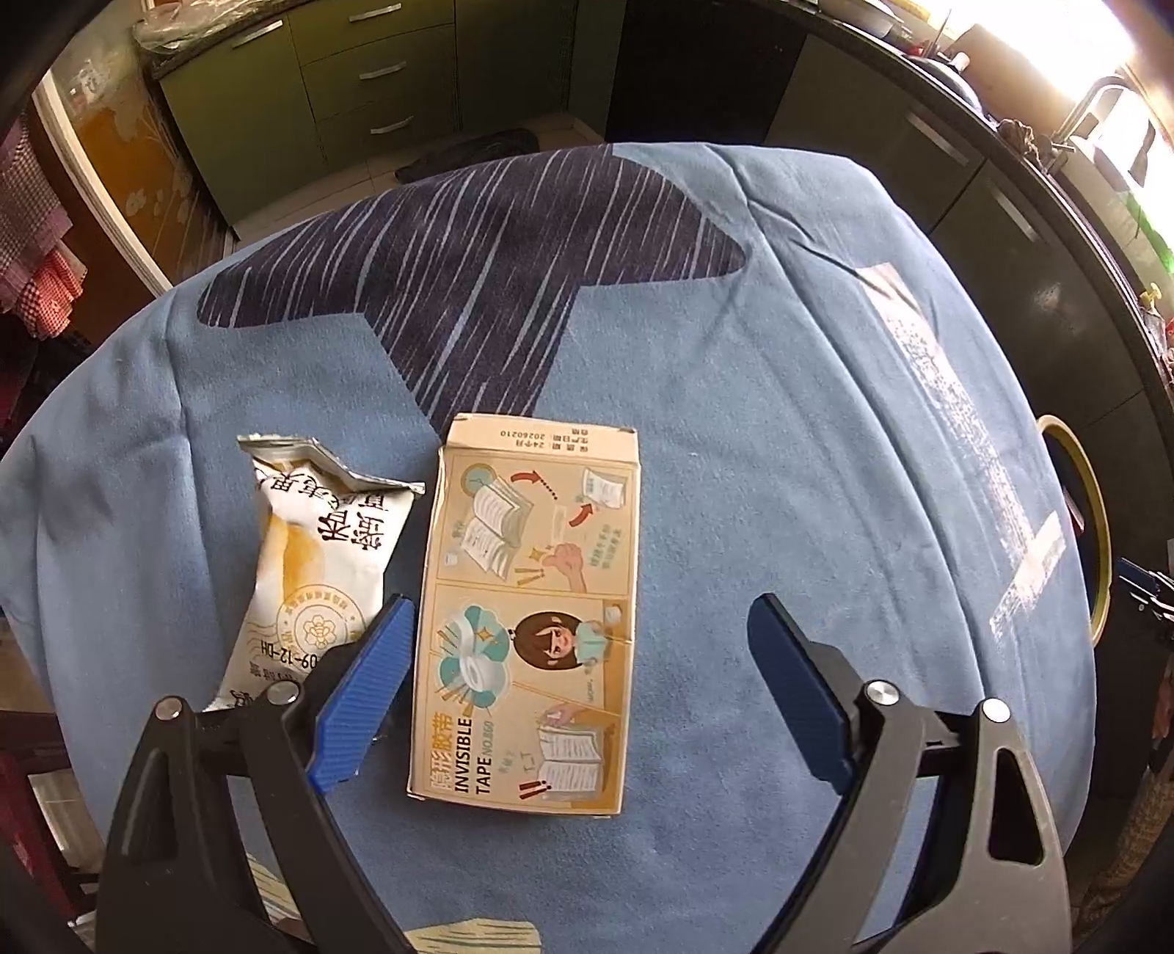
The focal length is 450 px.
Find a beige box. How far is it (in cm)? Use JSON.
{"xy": [527, 624], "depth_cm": 11.2}
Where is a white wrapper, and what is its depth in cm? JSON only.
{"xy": [332, 525], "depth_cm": 9.8}
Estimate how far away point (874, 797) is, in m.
0.044
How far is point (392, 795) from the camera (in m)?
0.103
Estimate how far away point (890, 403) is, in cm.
16.3
